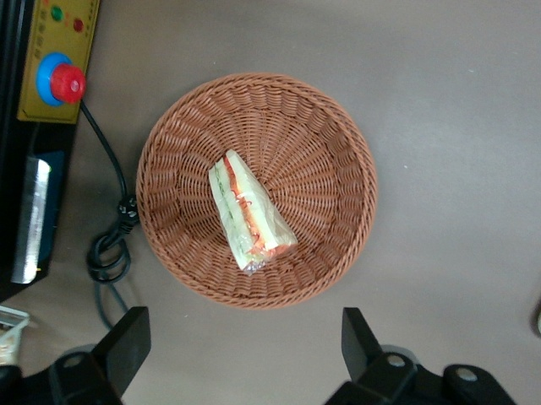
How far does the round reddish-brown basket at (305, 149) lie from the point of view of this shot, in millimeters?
In this image, the depth of the round reddish-brown basket at (305, 149) is roughly 422 mm.

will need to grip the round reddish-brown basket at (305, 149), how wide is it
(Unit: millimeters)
The width across the round reddish-brown basket at (305, 149) works out to 290 mm.

